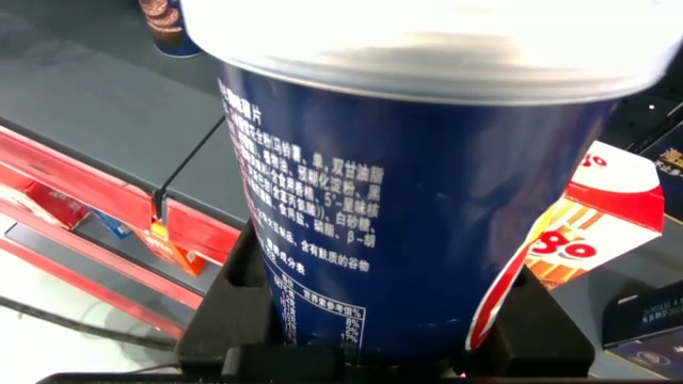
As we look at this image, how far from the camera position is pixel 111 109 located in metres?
0.334

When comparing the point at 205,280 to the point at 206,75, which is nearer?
the point at 206,75

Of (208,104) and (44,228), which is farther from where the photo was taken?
(44,228)

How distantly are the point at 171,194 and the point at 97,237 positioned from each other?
544mm

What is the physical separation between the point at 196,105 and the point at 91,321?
1044mm

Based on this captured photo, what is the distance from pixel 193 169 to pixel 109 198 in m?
0.074

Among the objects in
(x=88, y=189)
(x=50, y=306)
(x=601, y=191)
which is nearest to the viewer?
(x=601, y=191)

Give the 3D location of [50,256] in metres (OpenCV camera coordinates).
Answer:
(-0.804, 0.186, 0.970)

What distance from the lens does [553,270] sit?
0.193 m

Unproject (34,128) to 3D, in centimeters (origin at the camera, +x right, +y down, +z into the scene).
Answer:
(-27.5, -5.6, 31.5)

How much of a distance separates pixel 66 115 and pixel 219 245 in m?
0.202

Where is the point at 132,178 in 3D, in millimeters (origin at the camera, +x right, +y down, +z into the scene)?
(-172, -10, 292)

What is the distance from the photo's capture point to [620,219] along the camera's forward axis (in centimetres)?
14.8

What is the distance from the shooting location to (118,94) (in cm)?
34.4

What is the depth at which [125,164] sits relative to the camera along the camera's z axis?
0.298m

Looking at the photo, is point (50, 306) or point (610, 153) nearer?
point (610, 153)

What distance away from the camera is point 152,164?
0.300 metres

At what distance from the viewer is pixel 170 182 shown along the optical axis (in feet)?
0.959

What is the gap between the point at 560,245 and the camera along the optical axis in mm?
176

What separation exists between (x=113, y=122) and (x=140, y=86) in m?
0.048

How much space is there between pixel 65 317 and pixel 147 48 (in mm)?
1061

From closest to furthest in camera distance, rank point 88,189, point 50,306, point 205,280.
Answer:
point 88,189 → point 205,280 → point 50,306

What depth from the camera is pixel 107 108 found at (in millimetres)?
335
